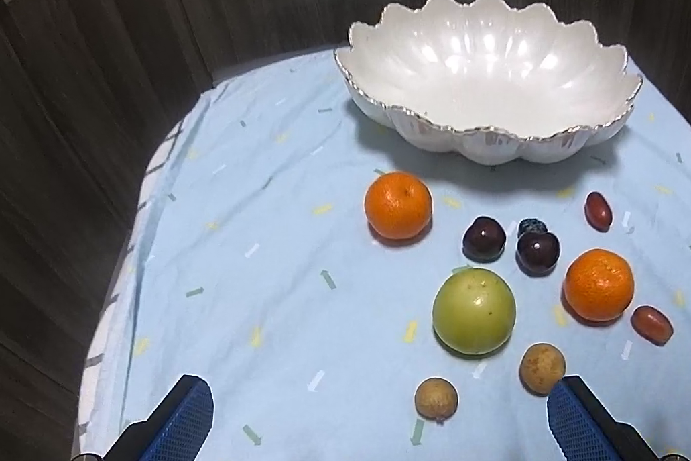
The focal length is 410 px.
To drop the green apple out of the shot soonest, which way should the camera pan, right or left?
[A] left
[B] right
[A] left
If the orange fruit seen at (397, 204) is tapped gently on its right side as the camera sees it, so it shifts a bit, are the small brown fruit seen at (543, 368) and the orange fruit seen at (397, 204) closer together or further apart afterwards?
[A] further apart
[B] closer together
[A] further apart
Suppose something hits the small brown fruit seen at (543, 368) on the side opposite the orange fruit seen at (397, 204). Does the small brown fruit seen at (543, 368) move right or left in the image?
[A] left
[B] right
[A] left
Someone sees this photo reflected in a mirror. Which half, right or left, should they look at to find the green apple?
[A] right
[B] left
[B] left
